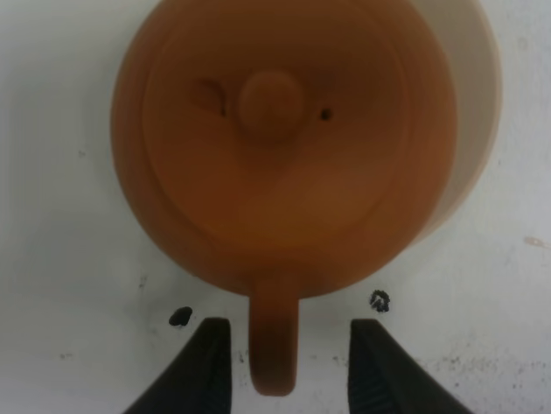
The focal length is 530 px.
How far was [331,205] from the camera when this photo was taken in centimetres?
11.5

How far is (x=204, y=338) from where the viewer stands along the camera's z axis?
0.107m

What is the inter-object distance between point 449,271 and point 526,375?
0.042 metres

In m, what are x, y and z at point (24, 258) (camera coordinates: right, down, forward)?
(-0.091, 0.019, 0.196)

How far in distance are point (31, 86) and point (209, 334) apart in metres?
0.127

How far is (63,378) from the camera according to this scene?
20.0 centimetres

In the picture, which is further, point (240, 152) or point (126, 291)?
point (126, 291)

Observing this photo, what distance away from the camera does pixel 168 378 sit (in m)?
0.092

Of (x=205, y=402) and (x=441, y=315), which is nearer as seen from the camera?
(x=205, y=402)

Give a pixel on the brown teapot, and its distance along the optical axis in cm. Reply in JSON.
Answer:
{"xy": [283, 162], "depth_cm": 11.5}

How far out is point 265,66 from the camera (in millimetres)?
112

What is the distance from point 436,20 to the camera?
16.2 centimetres

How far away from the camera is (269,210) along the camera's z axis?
0.382 feet

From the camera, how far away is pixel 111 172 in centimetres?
18.6

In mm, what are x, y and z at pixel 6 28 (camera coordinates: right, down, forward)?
(-93, -62, 187)

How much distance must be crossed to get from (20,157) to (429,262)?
14.7 cm

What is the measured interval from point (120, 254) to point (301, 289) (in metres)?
0.089
